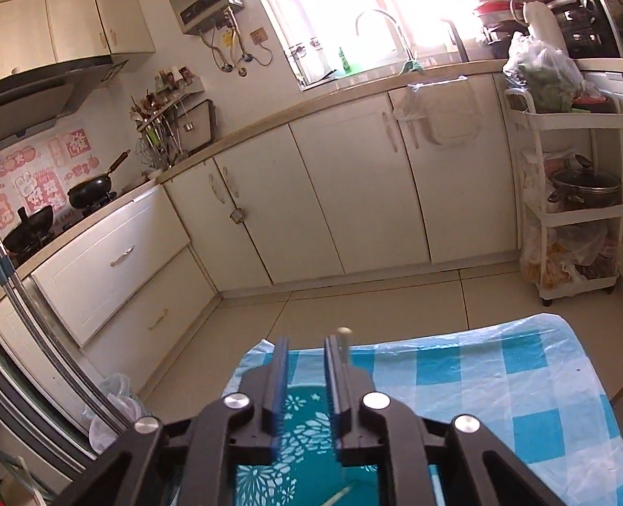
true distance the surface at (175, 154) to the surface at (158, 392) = 134.7 cm
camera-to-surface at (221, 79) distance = 145.1 cm
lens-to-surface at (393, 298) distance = 112.4 cm
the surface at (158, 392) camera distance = 106.7 cm
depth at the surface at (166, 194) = 129.3 cm
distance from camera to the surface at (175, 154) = 159.6 cm
